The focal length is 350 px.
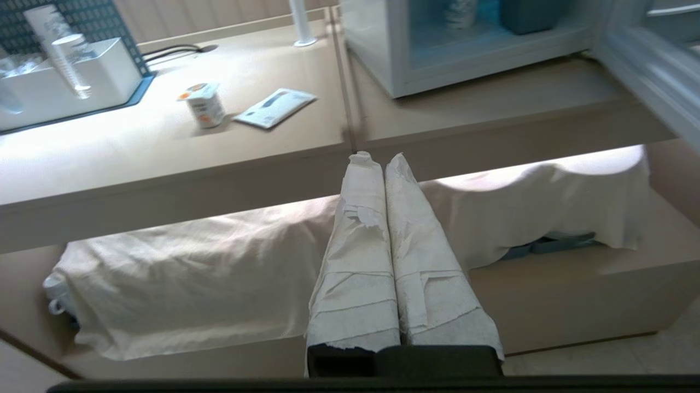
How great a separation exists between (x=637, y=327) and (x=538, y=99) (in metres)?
0.944

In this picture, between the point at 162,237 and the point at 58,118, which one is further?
the point at 162,237

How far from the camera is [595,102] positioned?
0.512 m

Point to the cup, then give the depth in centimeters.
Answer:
[205,103], 58.8 centimeters

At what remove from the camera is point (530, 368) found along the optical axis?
1.078 meters

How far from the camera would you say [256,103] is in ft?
2.186

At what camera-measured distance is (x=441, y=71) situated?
0.558 metres

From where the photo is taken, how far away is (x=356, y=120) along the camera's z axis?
1.693ft

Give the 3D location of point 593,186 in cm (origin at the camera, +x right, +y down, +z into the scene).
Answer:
(52.4, -2.5, 76.1)

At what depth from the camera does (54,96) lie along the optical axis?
2.375 ft

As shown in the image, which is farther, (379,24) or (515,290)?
(515,290)

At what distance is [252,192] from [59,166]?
35.0 centimetres

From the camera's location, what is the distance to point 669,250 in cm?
86.7

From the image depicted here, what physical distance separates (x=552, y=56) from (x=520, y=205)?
33.1 centimetres

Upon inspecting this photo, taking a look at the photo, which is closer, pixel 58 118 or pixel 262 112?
pixel 262 112

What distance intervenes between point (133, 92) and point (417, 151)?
2.194 ft

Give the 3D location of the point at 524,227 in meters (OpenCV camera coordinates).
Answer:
(0.409, 0.071, 0.834)

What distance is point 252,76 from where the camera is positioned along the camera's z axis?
0.775 meters
